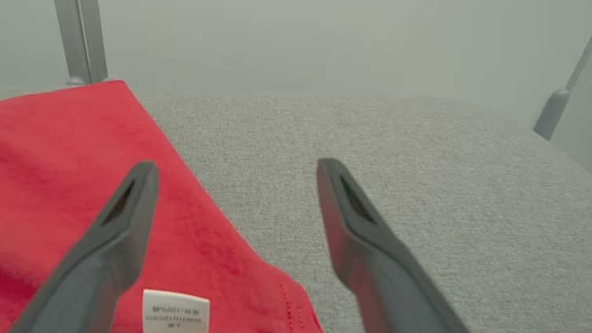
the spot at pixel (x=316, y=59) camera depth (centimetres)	77
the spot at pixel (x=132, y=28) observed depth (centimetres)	67
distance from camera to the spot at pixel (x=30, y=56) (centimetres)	65
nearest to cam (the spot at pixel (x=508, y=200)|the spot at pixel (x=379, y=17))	spot at pixel (x=508, y=200)
